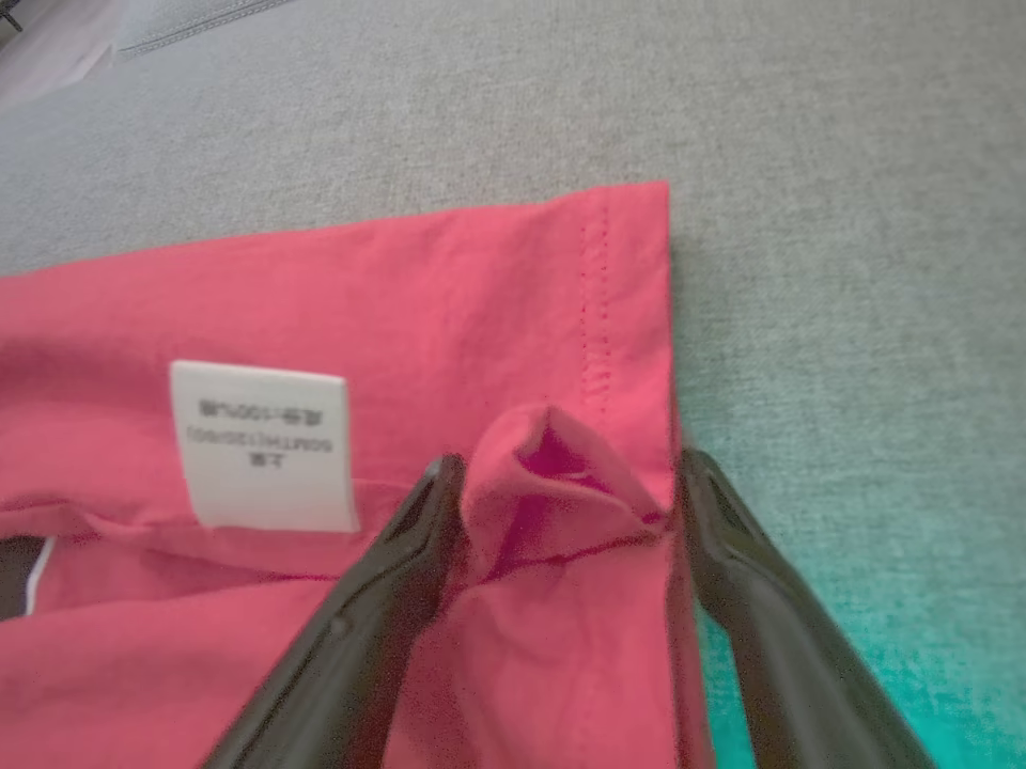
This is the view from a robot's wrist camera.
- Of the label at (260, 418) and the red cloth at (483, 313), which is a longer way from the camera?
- The red cloth.
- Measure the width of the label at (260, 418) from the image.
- 2.7 cm.
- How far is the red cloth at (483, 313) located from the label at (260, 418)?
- 4.5 cm.
